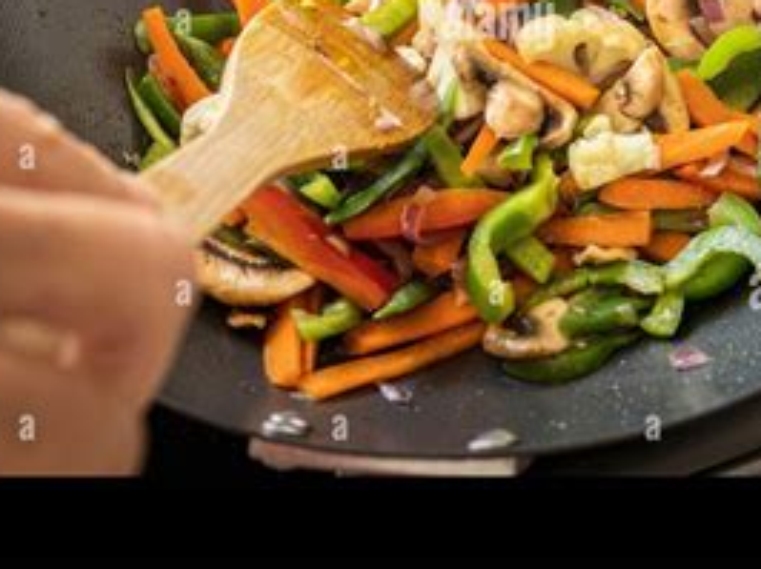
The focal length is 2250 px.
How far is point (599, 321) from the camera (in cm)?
63.6
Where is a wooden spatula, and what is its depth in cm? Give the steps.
Location: (290, 110)
Edge pixels: (158, 195), (384, 47)
Span in pixels = sqrt((384 - 158)**2 + (195 - 47)**2) = 270 px
Physical span ~ 7.8 cm
Depth = focal length * physical span / span in pixels = 2250 * 7.8 / 270 = 65.0 cm
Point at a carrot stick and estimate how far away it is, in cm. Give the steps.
Location: (390, 364)
Edge pixels: (301, 390), (482, 333)
Span in pixels = sqrt((482 - 301)**2 + (390 - 333)**2) = 190 px
Physical span ~ 5.3 cm
Depth = focal length * physical span / span in pixels = 2250 * 5.3 / 190 = 62.8 cm
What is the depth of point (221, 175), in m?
0.60
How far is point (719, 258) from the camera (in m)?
0.64
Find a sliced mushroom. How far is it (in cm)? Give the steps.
Location: (582, 44)
Edge pixels: (516, 38), (645, 47)
Span in pixels = sqrt((645 - 516)**2 + (47 - 38)**2) = 129 px
Physical span ~ 3.9 cm
Depth = focal length * physical span / span in pixels = 2250 * 3.9 / 129 = 68.0 cm
